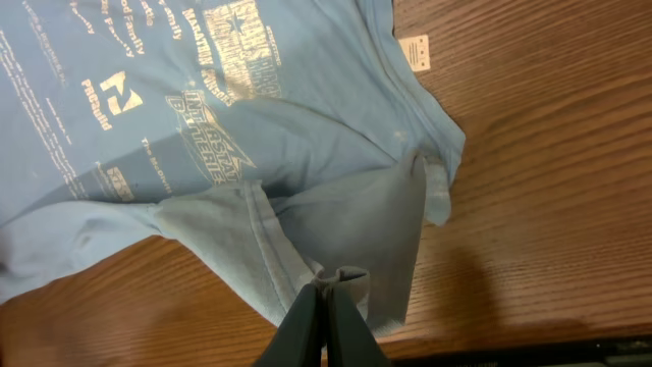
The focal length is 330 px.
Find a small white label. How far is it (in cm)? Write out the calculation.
Location: (413, 44)
Edges: (412, 36), (418, 70)
Apparent size = √((418 - 412)² + (70 - 36)²) = 35 px
Physical size ≈ 2.6 cm
Depth = focal length · physical size / apparent size = 330 · 2.6 / 35 = 24.5 cm
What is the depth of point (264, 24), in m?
0.281
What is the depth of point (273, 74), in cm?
29.0
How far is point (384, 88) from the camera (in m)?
0.268
